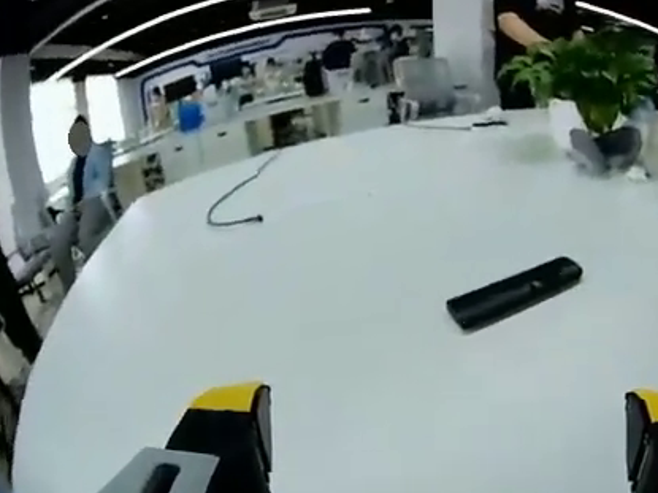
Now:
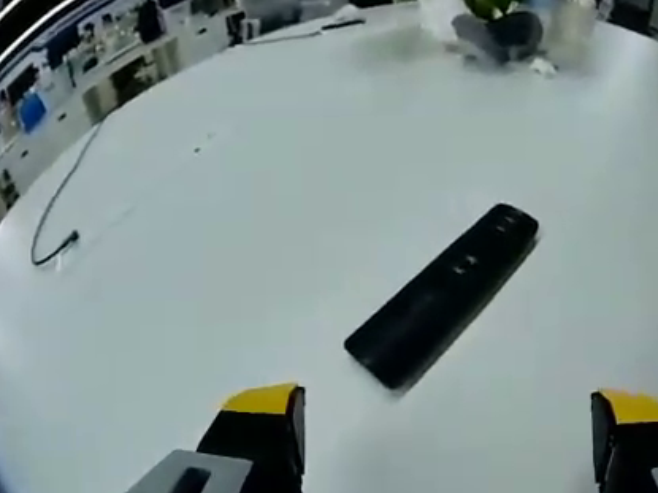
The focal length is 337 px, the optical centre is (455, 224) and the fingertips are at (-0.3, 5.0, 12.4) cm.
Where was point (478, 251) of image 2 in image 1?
[541, 279]
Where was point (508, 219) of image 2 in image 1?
[565, 267]
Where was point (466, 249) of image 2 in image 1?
[535, 276]
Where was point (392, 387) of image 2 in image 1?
[464, 327]
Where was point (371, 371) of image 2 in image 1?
[455, 316]
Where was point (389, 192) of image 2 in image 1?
[497, 242]
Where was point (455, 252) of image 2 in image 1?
[528, 276]
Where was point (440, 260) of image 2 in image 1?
[516, 278]
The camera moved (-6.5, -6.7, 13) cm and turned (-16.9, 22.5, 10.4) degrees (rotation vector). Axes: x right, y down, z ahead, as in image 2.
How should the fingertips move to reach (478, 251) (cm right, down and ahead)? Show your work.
Match in image 1: (541, 279)
Lens distortion: small
With the camera's turn undone = (541, 279) rotated by (16.9, -22.5, -10.4) degrees = (405, 174)
Shift in y = 174 - 251 = -77 px
Pixels from centre = 174 - 224 = -50 px
Depth = (focal length * move down - pixels from centre * move ahead) / shift = (337 * (-6.7) - (-50) * 13) / (-77) = (-2257.9 - (-650)) / (-77) = -1607.9 / (-77) = 20.9 cm
Right of the camera = (x - centre x) * depth / focal length = (478 - 455) * 20.9 / 337 = 1.4 cm
Down from the camera = (y - centre y) * depth / focal length = (251 - 224) * 20.9 / 337 = 1.7 cm
From the fingertips = (right, down, depth) - fingertips = (1.4, 1.7, 20.9) - (-0.3, 5.0, 12.4) = (1.7, -3.3, 8.5) cm
Between the fingers? no
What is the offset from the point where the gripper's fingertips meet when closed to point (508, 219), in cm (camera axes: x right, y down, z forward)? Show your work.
Match in image 1: (565, 267)
Lens distortion: too large to triangulate
Depth ≈ 23.9 cm
Right of the camera = (x - centre x) * depth / focal length = (508 - 455) * 23.9 / 337 = 3.8 cm
Down from the camera = (y - centre y) * depth / focal length = (219 - 224) * 23.9 / 337 = -0.4 cm
From the fingertips = (right, down, depth) - fingertips = (3.8, -0.4, 23.9) - (-0.3, 5.0, 12.4) = (4.1, -5.4, 11.5) cm
Between the fingers? no
